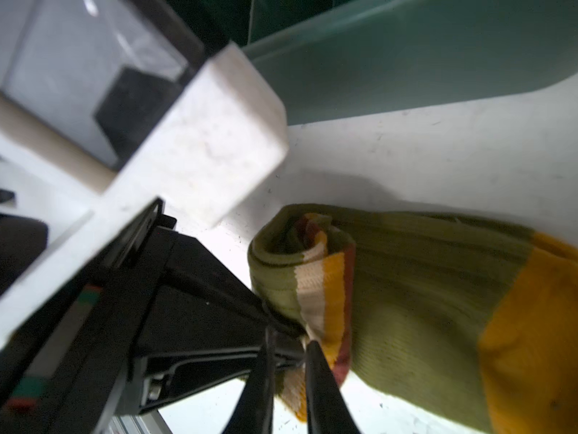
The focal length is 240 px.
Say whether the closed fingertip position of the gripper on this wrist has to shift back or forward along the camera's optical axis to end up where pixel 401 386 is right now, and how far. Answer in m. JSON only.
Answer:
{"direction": "forward", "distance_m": 0.021}

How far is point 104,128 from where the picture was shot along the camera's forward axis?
42 mm

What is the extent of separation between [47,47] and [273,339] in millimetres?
102

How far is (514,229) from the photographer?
3.78 inches

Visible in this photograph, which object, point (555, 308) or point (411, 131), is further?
point (411, 131)

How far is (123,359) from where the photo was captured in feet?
0.223

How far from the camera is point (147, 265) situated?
90 millimetres

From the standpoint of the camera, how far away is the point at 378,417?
0.131 metres

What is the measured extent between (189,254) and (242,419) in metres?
0.062

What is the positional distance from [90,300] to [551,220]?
0.531 feet

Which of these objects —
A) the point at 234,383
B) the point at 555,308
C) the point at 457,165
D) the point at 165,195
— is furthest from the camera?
the point at 234,383

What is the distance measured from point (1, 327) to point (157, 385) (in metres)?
0.058

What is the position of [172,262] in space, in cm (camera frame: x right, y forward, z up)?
(-4.6, 9.6, -1.7)

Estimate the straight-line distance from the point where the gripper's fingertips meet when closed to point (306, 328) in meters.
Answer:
0.017

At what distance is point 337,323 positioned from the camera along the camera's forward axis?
0.104 metres

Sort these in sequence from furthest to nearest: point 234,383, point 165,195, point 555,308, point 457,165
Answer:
point 234,383, point 457,165, point 555,308, point 165,195

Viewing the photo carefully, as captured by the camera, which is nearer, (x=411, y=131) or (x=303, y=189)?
(x=411, y=131)

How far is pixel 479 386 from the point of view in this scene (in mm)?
99

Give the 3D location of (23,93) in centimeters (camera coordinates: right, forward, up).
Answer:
(-4.2, 3.8, 1.8)

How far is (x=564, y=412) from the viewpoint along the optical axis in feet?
0.276

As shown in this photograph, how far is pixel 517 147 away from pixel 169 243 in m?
0.145

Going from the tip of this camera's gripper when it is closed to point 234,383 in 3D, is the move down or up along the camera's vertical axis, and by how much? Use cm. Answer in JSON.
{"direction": "down", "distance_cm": 7.7}

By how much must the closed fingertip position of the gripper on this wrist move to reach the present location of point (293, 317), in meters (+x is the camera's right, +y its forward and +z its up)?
(0.003, 0.015, 0.006)

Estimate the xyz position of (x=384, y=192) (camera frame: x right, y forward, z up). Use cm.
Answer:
(4.9, 12.5, 1.2)

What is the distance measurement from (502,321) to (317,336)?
0.072 meters

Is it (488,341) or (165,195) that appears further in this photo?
(488,341)

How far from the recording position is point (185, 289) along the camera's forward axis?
0.325 ft
